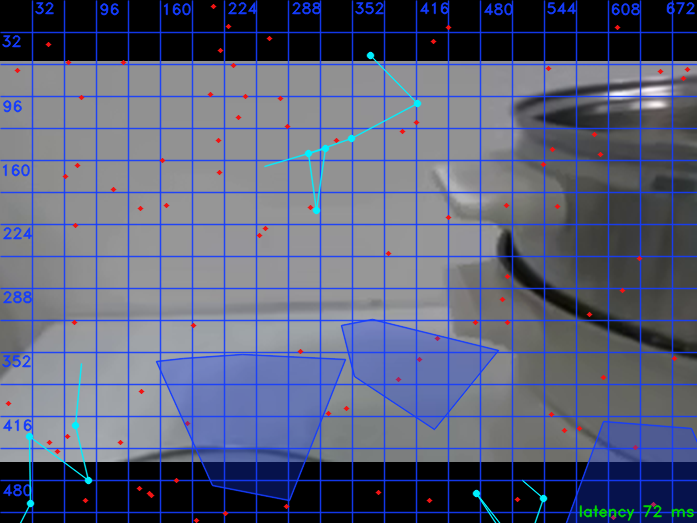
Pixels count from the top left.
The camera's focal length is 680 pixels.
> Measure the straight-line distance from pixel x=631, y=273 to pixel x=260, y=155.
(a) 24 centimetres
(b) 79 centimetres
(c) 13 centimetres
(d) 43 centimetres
(d) 43 centimetres
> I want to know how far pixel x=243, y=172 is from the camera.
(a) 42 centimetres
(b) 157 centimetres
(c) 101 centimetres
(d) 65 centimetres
(d) 65 centimetres
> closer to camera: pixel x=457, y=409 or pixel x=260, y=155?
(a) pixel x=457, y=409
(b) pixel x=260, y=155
(a) pixel x=457, y=409
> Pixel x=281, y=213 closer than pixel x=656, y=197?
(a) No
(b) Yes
(a) No
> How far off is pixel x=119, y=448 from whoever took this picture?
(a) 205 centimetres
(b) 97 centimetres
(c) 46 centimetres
(c) 46 centimetres
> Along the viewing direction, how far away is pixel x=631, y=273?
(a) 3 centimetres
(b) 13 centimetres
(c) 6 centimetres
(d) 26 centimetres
(d) 26 centimetres
